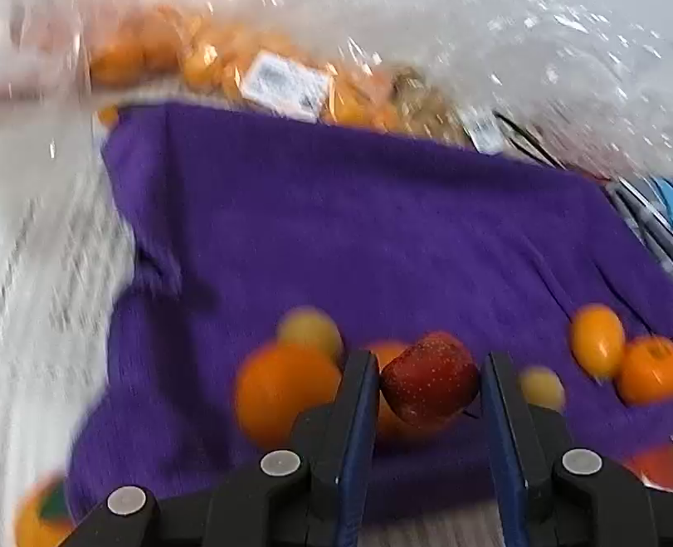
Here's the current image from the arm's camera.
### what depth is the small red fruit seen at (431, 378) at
It's about 11.5 cm away.

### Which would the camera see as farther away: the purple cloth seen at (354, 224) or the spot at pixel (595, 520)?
The purple cloth seen at (354, 224) is farther.

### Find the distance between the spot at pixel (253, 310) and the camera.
That's 22.6 cm.

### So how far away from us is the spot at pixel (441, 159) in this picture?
Somewhere near 32.5 cm.

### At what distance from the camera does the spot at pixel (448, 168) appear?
Depth: 32.9 cm.

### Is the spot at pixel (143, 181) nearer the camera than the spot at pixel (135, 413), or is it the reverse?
It's the spot at pixel (135, 413).

